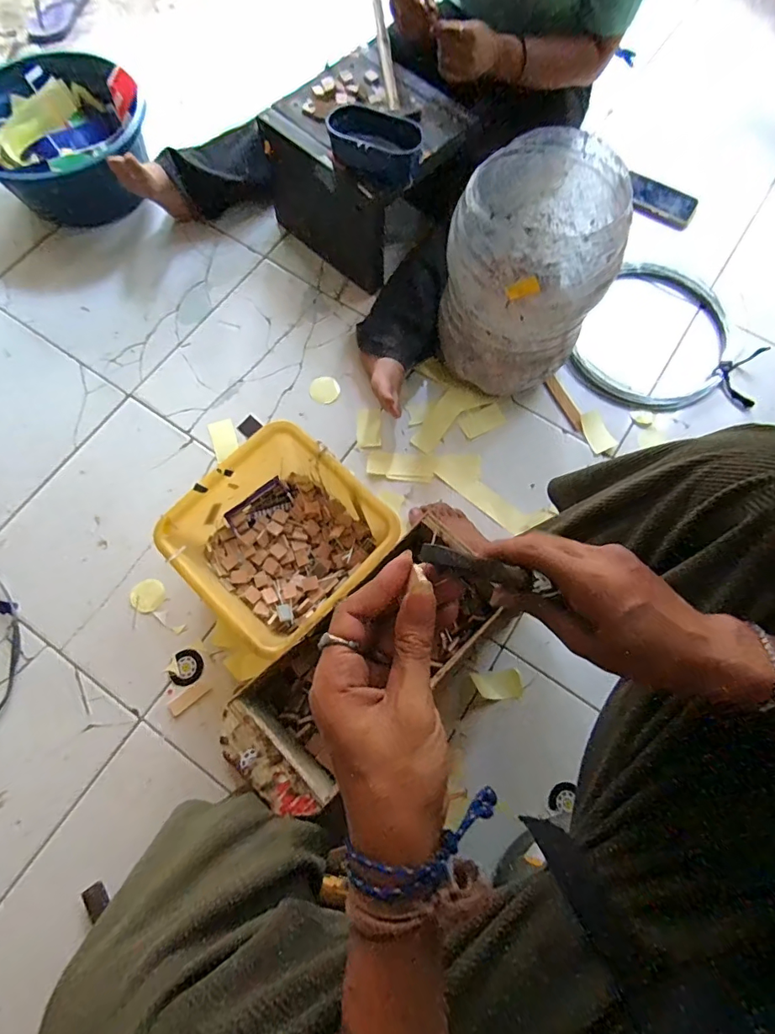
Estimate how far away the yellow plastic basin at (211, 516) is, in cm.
73.5
